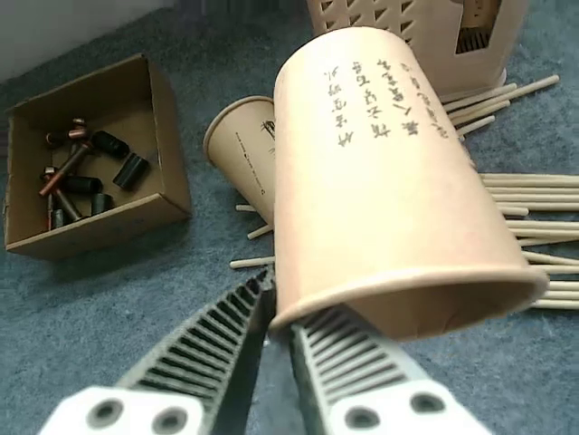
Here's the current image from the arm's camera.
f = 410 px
The estimated depth of point (145, 415) from the camera is 7 centimetres.
Seen from the camera, point (41, 130) lies at a depth of 43 centimetres.
The additional distance from the camera to point (559, 80), beyond point (518, 396), is 6 centimetres.
Seen from the camera, point (280, 29) lies at a depth of 42 centimetres.
Of the two, point (335, 103) and point (548, 207), the farther is point (548, 207).
distance from point (518, 396) to point (335, 103) is roughly 25 centimetres
